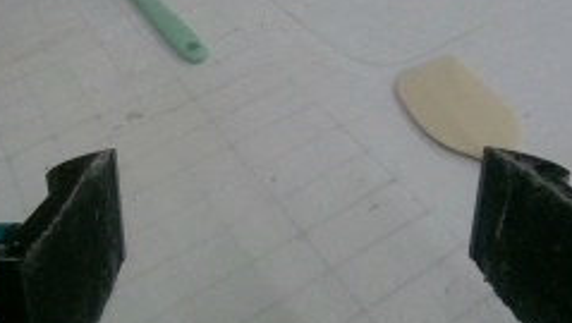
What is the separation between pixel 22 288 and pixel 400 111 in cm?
20.9

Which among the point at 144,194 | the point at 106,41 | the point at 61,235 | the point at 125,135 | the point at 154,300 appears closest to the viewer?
the point at 61,235

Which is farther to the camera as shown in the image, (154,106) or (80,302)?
(154,106)

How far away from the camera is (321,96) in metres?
0.26

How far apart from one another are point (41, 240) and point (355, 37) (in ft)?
0.80

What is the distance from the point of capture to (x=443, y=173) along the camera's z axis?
224 mm

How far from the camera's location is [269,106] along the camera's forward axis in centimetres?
25.6

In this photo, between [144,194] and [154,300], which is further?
[144,194]

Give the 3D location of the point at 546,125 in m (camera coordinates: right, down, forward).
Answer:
(0.114, -0.016, 0.238)

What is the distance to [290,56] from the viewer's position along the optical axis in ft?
0.92

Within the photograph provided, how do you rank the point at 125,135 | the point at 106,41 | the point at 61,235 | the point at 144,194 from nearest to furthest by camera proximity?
the point at 61,235 → the point at 144,194 → the point at 125,135 → the point at 106,41

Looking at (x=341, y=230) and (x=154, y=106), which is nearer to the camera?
(x=341, y=230)

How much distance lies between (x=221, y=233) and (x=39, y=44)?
186 mm

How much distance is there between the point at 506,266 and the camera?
9.7cm

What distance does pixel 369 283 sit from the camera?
192mm

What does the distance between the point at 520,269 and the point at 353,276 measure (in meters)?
0.11

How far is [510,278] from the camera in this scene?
3.75 inches

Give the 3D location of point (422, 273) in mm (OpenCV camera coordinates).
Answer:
(49, 41, 194)

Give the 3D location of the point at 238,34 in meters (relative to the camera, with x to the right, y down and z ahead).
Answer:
(-0.028, -0.073, 0.297)

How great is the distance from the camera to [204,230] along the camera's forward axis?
8.29 inches

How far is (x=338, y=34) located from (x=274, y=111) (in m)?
0.07

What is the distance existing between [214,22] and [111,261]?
0.756ft

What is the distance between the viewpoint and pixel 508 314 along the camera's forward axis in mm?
183
